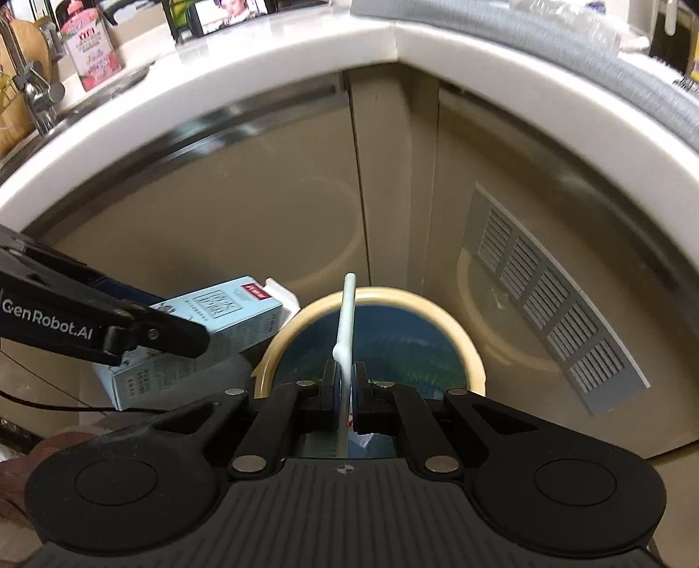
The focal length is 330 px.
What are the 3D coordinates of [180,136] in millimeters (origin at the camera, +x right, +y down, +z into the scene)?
(-140, -129, 226)

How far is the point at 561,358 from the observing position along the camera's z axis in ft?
0.805

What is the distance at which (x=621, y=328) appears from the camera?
0.551ft

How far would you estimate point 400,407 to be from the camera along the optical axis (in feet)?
0.275

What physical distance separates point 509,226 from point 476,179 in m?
0.052

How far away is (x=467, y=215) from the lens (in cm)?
30.7

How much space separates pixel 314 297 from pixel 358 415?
0.394 meters

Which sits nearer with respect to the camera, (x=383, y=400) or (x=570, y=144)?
(x=383, y=400)

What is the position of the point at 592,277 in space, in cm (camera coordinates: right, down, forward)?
(17.3, -1.0, 18.4)

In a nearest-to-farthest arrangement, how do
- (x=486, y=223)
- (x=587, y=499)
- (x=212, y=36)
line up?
(x=587, y=499) < (x=486, y=223) < (x=212, y=36)

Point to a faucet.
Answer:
[37, 94]

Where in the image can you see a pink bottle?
[89, 44]

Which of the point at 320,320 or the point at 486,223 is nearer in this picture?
the point at 486,223

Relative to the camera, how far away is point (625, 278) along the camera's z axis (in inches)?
6.02

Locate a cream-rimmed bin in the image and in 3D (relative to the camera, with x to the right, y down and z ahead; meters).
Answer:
(462,341), at (0.146, 0.064, 0.394)

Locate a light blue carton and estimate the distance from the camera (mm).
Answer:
(227, 318), 183 mm

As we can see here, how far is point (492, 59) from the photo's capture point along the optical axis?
0.156 m

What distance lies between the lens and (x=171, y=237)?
29.7cm

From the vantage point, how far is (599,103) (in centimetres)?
10.7

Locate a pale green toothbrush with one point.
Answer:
(345,323)

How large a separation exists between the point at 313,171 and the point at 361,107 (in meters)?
0.083

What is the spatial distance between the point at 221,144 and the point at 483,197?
239 millimetres
